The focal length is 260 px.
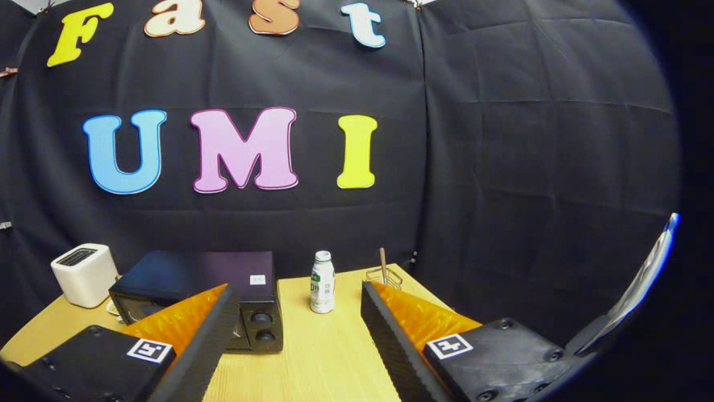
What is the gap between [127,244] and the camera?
709 mm

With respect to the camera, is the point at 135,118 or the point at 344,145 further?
the point at 344,145

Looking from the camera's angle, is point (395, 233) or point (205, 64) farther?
point (395, 233)

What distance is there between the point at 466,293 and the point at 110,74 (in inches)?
73.92

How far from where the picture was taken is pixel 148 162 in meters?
0.712

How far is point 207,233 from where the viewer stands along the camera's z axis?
0.857 m

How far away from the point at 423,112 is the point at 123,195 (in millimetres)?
1376

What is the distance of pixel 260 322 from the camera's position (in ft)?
1.397

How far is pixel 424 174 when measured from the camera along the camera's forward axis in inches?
49.93

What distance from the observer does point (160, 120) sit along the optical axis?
2.309 ft

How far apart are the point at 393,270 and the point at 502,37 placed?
1.221m

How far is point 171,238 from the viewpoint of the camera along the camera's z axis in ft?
2.605

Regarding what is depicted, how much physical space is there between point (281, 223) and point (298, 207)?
9.5cm

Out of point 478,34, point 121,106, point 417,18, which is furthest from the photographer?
point 417,18

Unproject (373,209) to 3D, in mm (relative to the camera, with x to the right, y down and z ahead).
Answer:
(72, 43, 1158)

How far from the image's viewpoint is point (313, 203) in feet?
3.367

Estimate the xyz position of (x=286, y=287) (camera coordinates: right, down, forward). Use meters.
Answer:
(-0.198, 0.303, 0.737)

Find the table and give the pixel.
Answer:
(295,376)
